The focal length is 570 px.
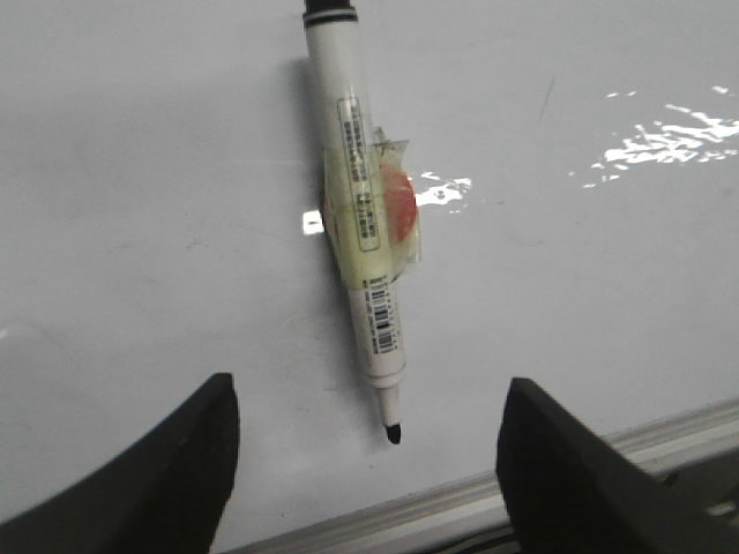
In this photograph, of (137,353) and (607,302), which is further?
(607,302)

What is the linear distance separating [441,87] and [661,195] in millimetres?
93

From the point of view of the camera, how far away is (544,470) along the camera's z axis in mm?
90

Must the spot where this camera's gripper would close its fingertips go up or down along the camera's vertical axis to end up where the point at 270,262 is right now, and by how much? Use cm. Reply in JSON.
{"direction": "up", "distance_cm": 3.0}

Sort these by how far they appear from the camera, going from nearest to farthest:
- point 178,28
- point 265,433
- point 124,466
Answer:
point 124,466, point 178,28, point 265,433

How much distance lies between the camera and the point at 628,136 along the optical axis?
0.206 m

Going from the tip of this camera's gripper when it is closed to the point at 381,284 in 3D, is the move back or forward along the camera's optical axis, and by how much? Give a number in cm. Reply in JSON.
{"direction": "forward", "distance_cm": 5.4}

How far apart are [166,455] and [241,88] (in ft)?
0.417

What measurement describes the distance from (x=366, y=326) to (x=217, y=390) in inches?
3.03

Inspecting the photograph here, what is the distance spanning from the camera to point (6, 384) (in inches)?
7.03

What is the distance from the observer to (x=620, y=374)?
0.219 metres

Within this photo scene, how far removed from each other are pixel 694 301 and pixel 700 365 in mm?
26

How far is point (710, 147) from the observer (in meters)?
0.213

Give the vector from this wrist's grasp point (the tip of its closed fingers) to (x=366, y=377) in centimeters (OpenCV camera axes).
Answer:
(-0.1, 0.6, 6.5)

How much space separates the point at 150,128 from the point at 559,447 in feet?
0.483

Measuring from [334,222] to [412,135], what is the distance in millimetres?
44

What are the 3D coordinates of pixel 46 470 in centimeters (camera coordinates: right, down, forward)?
(-10.4, 7.0, 18.5)

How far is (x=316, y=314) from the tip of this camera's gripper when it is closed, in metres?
0.080

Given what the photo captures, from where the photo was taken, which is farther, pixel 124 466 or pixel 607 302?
pixel 607 302

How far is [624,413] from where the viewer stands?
22.1cm

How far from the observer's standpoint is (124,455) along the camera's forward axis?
0.082m

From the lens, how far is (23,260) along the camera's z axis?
174 mm

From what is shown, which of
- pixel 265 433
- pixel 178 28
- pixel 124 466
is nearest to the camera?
pixel 124 466

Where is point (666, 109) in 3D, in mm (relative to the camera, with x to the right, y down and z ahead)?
(107, -52, 207)

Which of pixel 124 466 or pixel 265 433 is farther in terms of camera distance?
pixel 265 433

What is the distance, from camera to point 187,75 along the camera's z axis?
6.91 inches

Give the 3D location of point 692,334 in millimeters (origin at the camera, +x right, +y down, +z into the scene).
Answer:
(125, 31, 223)
